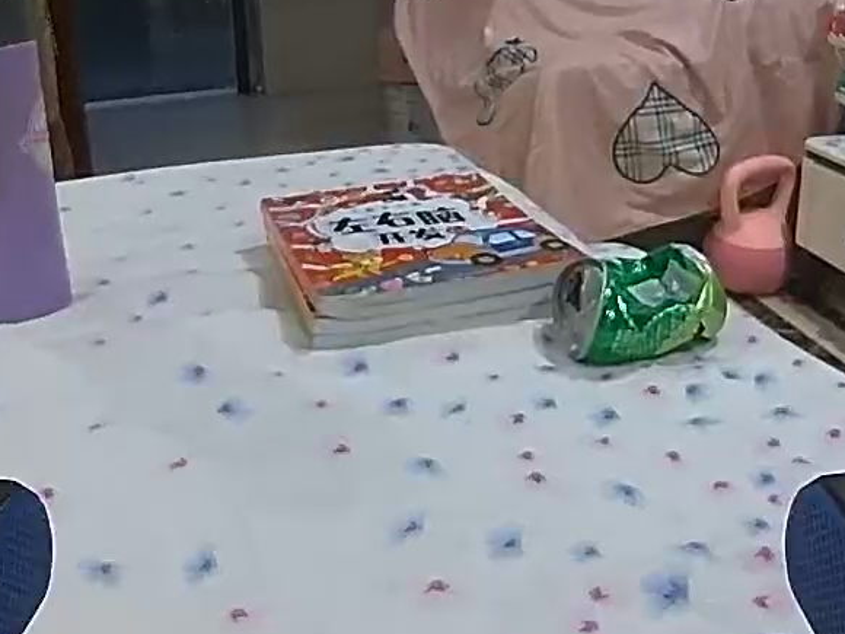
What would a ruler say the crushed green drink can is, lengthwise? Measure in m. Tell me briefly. My estimate is 0.094 metres.
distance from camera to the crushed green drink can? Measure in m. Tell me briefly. I'd estimate 0.447 metres.
